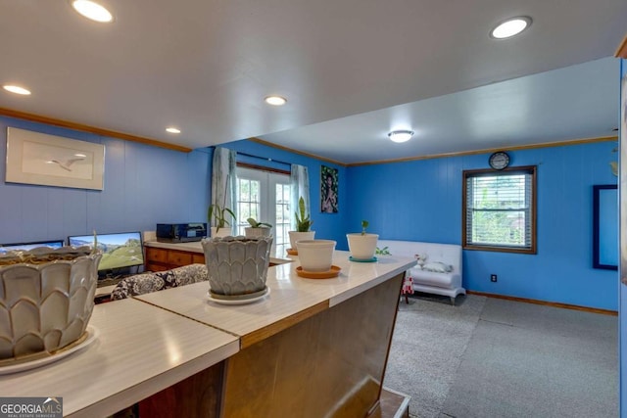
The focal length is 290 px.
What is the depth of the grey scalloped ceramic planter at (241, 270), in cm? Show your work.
Opposite edges: (201, 244), (272, 244)
Actual size ≈ 18.5 cm
Size in the image = 272 - 201 = 71 px
Depth = focal length · actual size / size in the image = 290 · 18.5 / 71 = 75.6 cm
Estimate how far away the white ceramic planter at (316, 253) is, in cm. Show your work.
Opposite edges: (296, 248), (334, 248)
Actual size ≈ 14.1 cm
Size in the image = 334 - 296 = 38 px
Depth = focal length · actual size / size in the image = 290 · 14.1 / 38 = 107.6 cm
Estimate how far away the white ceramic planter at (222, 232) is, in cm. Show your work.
Opposite edges: (211, 232), (232, 232)
Actual size ≈ 18.8 cm
Size in the image = 232 - 211 = 21 px
Depth = focal length · actual size / size in the image = 290 · 18.8 / 21 = 259.6 cm
